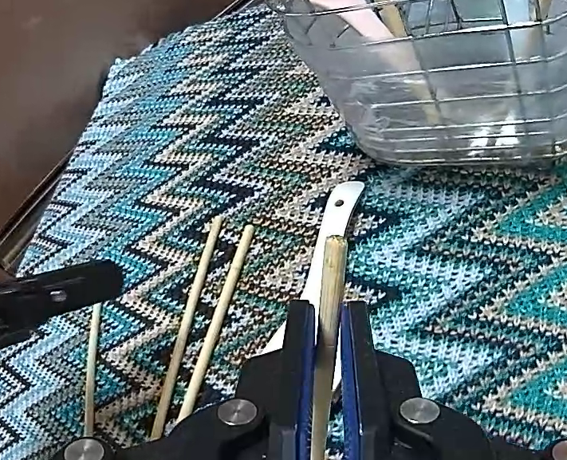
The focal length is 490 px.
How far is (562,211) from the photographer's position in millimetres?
206

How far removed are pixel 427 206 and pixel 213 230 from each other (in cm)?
13.0

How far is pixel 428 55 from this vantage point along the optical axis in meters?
0.183

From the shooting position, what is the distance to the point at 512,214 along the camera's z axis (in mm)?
218

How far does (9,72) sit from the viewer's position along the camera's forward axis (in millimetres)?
442

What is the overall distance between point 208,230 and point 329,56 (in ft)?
0.479

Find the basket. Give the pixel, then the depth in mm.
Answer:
[443, 60], 182 mm

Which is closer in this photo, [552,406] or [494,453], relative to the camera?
[494,453]

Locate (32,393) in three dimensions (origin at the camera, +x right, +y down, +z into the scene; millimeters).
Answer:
(-183, 121, 311)

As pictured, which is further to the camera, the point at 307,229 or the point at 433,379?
the point at 307,229

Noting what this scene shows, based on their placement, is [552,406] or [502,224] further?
[502,224]

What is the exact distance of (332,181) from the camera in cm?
28.1

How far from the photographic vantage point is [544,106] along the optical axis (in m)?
0.187

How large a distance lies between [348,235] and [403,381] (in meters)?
0.173

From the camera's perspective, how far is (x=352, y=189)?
268 mm

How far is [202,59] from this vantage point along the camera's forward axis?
1.397 ft

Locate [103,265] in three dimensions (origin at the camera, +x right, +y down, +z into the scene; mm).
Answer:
(-87, 18, 226)

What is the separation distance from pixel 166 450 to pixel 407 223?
19.6cm

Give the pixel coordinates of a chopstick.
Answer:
(325,348)
